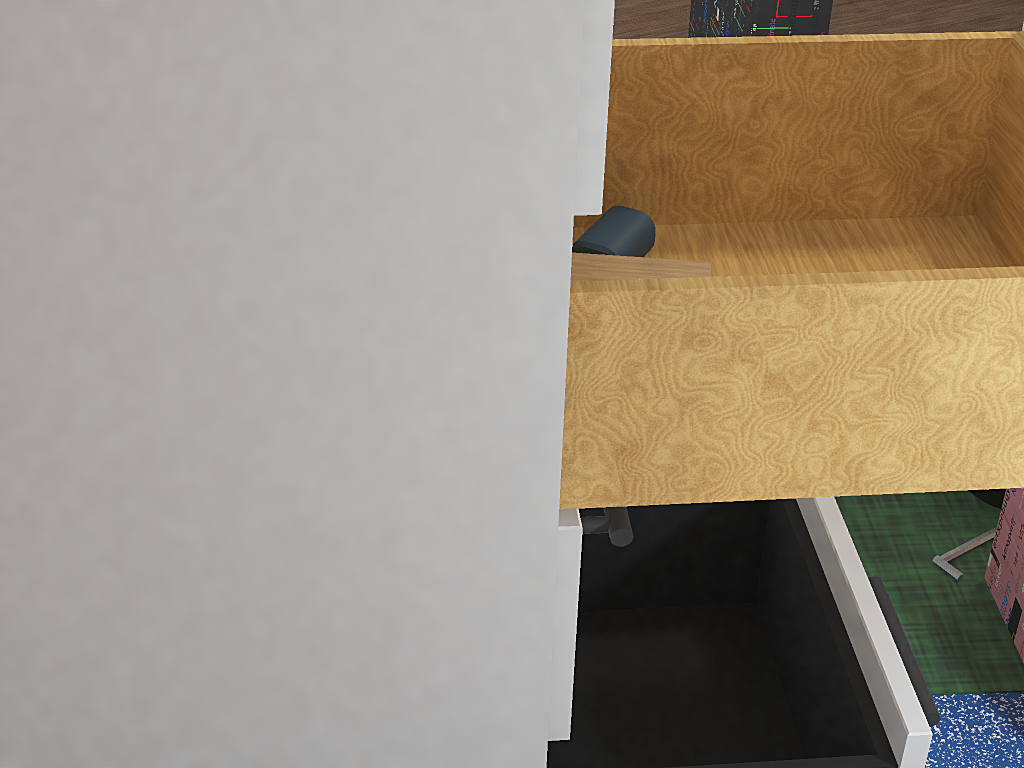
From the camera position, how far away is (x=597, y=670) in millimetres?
957

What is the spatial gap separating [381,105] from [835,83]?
1.132 ft

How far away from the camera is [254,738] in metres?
0.700

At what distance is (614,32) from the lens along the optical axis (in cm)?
367.4

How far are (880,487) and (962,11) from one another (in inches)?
134.06

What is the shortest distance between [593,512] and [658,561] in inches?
2.29

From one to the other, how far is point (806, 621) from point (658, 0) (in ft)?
10.255

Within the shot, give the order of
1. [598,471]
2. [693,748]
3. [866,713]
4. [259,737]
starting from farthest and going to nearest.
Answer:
[693,748], [866,713], [259,737], [598,471]

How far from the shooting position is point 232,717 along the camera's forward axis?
0.692 meters

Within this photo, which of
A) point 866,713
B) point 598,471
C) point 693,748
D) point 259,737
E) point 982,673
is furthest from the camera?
point 982,673

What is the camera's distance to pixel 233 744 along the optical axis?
701 mm

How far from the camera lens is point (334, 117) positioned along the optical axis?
53.8 cm

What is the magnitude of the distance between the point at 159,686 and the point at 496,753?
151 millimetres

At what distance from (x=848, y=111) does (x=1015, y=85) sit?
0.267 ft

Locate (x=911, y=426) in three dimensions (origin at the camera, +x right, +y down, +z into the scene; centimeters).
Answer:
(16.0, 1.7, 65.2)

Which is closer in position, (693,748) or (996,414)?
(996,414)

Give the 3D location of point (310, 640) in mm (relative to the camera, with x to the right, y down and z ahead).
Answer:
(-83, 106, 671)

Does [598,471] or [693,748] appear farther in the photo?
[693,748]

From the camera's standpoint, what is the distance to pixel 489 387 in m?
0.607

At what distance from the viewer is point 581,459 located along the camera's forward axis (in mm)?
645

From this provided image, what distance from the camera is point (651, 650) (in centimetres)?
97.2

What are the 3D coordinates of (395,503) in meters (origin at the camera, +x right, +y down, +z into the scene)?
(-0.045, 0.047, 0.634)
